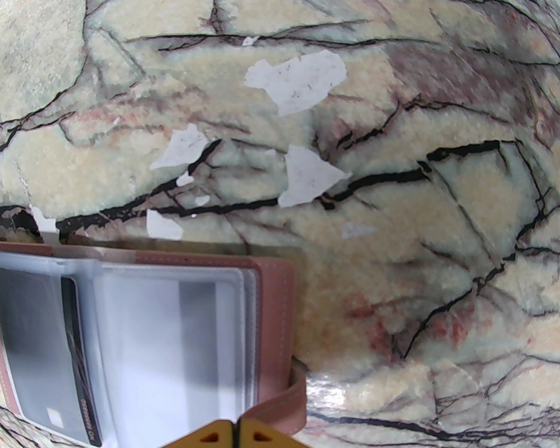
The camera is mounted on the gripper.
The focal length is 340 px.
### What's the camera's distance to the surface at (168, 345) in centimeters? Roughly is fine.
Roughly 12 cm.

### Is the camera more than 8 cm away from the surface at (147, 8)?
yes

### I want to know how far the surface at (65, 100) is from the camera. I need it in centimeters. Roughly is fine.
Roughly 13 cm from the viewpoint.

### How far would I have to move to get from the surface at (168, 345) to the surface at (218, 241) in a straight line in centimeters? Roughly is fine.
That's roughly 4 cm.

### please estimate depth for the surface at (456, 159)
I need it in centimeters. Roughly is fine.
That's 12 cm.

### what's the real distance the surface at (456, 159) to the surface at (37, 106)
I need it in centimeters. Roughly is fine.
Roughly 19 cm in a straight line.

